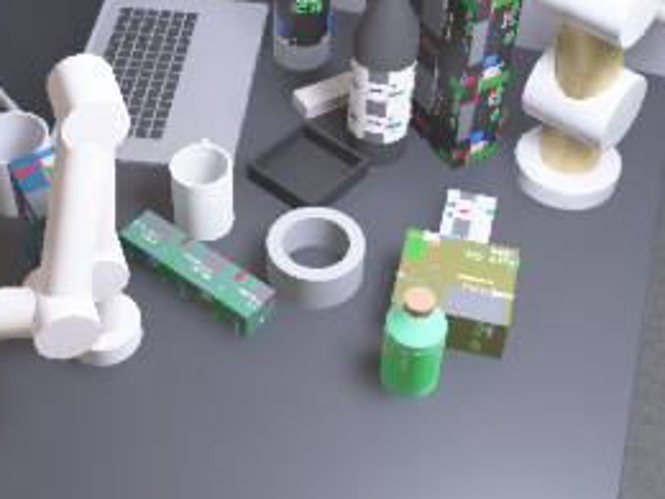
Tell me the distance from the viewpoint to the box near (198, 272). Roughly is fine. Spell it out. one hundred twenty-four centimetres
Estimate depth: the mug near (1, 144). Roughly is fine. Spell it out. one hundred thirty-five centimetres
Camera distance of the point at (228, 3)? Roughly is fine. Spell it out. one hundred sixty centimetres
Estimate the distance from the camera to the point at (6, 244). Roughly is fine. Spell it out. one hundred thirty centimetres
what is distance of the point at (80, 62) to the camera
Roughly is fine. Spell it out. ninety-seven centimetres
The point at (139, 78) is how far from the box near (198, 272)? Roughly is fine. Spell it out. thirty-seven centimetres
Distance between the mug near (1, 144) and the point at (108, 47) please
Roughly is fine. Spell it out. twenty-five centimetres
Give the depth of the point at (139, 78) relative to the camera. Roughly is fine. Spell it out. one hundred forty-nine centimetres
